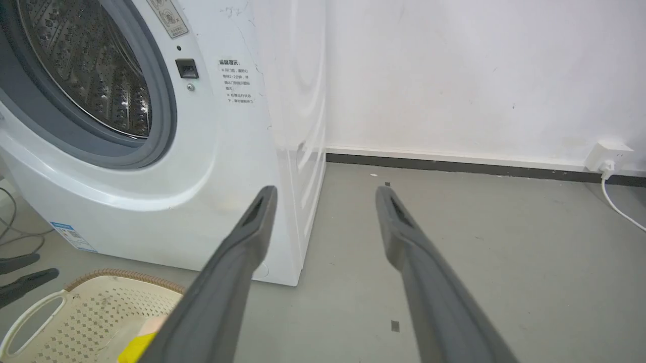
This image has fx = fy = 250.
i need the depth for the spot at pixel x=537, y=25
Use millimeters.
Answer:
~585 mm.
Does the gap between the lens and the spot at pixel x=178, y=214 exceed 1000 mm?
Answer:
Nope.
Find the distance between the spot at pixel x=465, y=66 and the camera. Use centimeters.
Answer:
~66.9 cm.
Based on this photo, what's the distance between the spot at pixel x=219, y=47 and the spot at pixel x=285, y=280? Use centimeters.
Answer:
~45.7 cm.
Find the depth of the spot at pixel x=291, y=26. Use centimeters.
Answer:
~34.4 cm.
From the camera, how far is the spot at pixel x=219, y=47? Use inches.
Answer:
~9.7 in.
